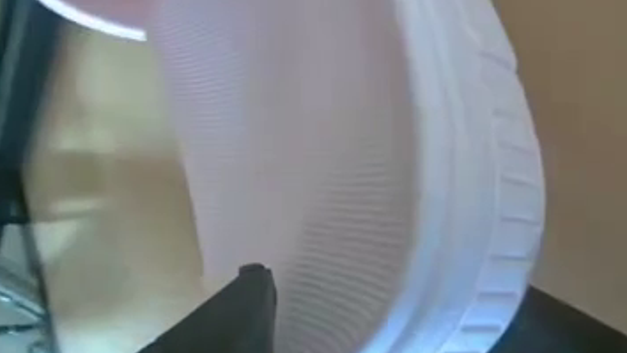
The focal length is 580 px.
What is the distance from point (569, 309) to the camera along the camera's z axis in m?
0.082

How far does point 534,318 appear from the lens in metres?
0.083

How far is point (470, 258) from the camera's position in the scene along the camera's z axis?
0.082 meters

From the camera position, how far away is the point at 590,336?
2.89 inches

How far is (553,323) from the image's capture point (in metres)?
0.078
